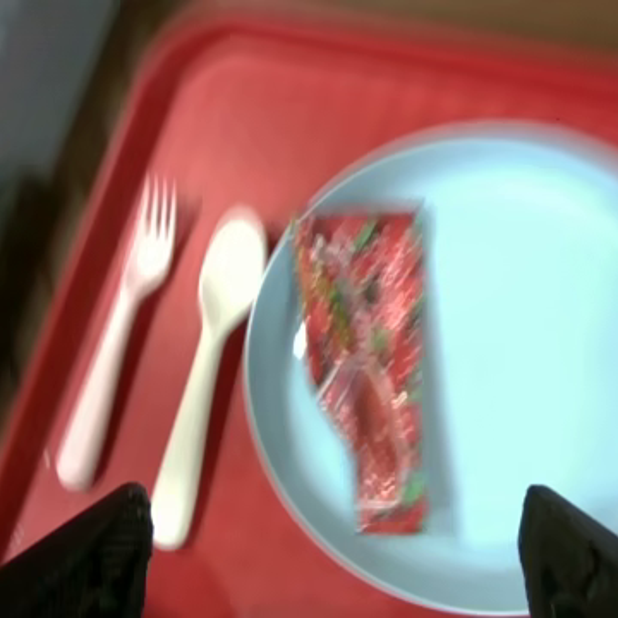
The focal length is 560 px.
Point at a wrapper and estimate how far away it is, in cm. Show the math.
Position in the image: (366, 368)
Endpoints: (356, 208), (374, 532)
Apparent span = √((374 − 356)² + (532 − 208)²) = 324 px
Actual span ≈ 14.2 cm
Distance from the camera = focal length × actual span / apparent span = 560 × 14.2 / 324 = 24.5 cm
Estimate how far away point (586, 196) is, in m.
0.219
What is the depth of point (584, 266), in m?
0.223
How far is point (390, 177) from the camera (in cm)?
24.7
